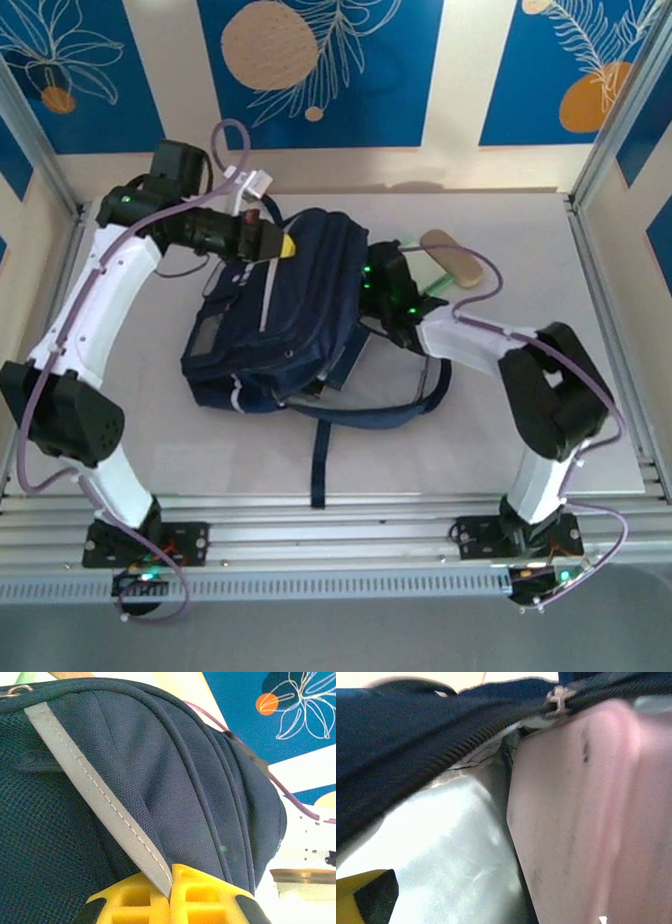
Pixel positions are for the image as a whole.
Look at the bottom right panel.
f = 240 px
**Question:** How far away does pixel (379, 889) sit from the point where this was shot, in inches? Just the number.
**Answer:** 3.3

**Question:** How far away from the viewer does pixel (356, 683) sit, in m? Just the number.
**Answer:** 0.424

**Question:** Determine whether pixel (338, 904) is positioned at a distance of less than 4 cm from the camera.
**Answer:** No.

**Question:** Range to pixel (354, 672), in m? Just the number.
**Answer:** 0.403

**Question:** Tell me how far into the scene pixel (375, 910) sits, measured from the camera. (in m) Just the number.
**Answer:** 0.082

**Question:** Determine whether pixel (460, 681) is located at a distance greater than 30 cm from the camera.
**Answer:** Yes.

